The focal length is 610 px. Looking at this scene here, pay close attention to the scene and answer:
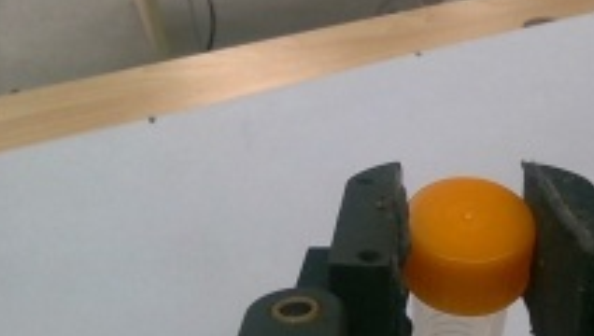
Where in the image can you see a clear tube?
(463, 247)

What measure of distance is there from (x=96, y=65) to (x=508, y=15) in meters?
1.484

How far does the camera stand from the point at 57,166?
1.270ft

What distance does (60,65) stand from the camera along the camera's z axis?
1848 mm

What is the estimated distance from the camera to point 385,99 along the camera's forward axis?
0.422 metres

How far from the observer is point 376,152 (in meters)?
0.378

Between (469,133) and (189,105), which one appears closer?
(469,133)

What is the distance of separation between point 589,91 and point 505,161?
0.110 m

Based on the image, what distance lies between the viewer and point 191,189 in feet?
1.192

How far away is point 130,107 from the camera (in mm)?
465

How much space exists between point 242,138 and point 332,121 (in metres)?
0.059

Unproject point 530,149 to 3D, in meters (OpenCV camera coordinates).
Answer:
(0.149, -0.012, 0.372)

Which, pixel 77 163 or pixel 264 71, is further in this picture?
pixel 264 71

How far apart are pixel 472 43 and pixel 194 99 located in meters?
0.218

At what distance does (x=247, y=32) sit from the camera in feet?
6.363

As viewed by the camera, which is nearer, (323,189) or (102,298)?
(102,298)

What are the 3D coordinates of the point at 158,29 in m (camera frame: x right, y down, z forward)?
(-0.344, -0.353, 1.665)

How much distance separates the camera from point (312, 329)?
0.227ft
